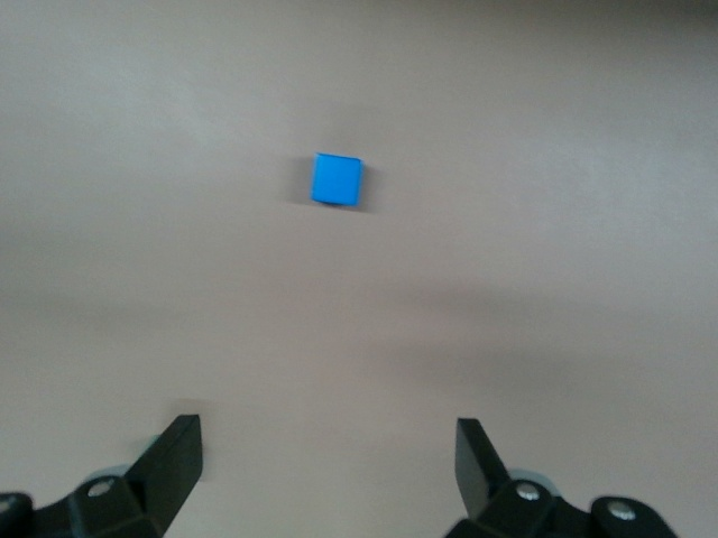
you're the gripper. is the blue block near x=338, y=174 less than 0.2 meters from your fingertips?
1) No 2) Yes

1

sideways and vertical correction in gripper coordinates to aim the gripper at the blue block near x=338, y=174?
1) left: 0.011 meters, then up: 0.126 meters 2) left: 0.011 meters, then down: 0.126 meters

1

